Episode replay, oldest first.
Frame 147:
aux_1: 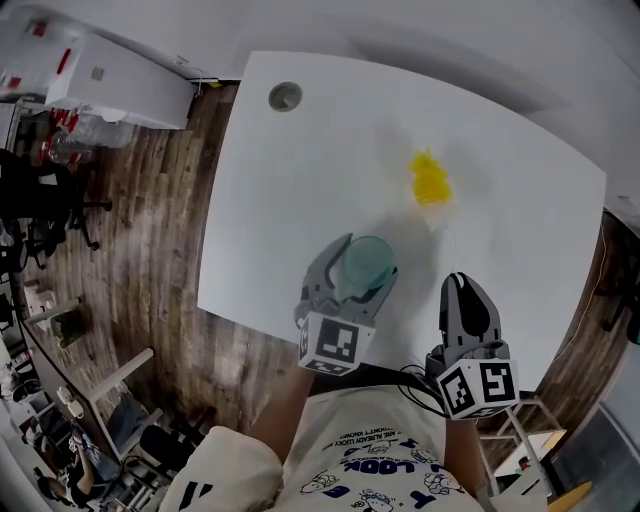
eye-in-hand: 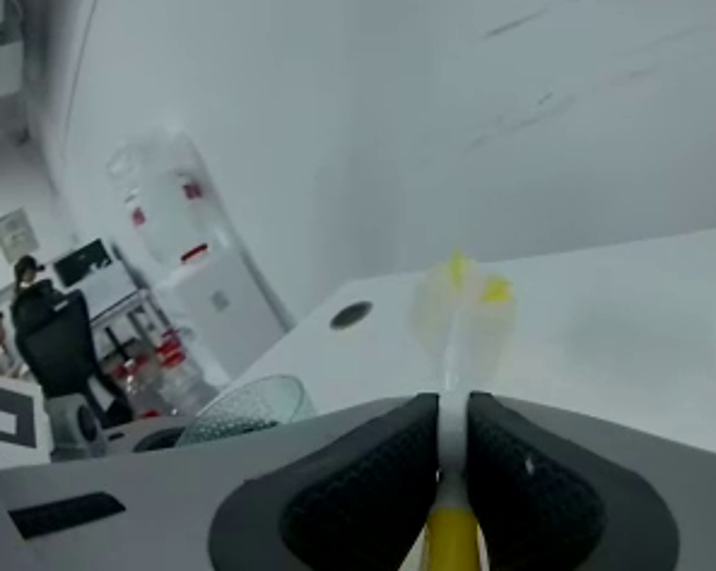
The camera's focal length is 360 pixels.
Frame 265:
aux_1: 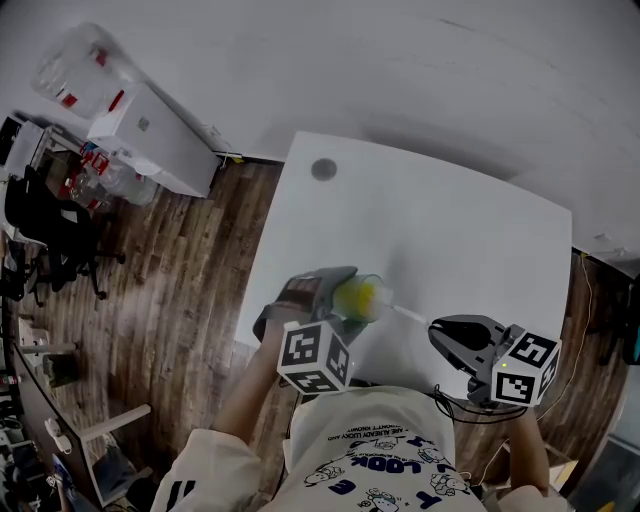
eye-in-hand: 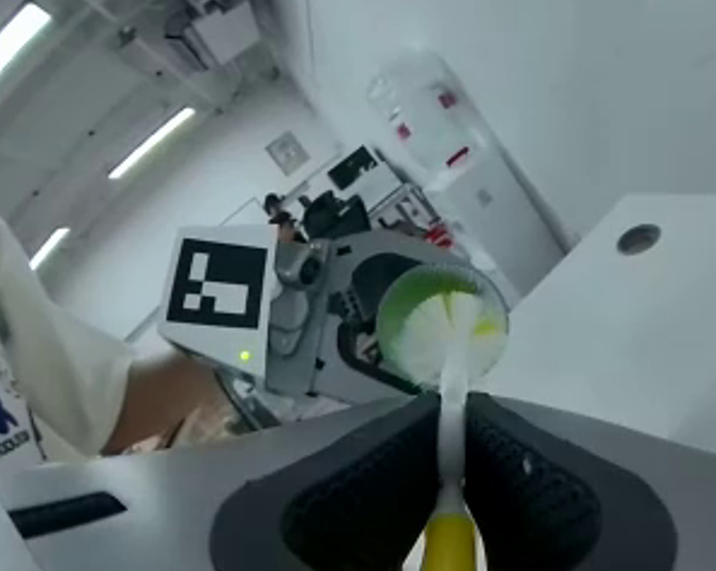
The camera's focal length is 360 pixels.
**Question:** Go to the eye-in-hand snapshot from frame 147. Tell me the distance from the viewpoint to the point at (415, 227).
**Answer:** 30.6 inches

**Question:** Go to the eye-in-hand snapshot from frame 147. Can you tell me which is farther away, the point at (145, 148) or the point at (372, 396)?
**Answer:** the point at (145, 148)

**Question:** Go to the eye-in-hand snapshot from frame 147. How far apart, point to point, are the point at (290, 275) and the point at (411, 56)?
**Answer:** 32.1 inches

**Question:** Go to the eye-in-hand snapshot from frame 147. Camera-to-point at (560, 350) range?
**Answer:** 10.9 inches

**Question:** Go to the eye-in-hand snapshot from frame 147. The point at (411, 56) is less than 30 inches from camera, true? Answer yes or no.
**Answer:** yes

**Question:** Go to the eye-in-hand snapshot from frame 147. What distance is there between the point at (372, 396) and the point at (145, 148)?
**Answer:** 48.0 inches

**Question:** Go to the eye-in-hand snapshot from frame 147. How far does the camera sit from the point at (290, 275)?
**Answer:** 48.3 inches

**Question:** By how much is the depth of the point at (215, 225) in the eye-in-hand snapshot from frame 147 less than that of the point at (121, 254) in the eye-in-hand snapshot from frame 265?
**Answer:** 148.1 inches

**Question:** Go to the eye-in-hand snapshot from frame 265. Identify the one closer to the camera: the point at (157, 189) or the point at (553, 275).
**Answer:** the point at (553, 275)

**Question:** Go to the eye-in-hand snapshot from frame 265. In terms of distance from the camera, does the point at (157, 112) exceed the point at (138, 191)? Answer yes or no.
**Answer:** no

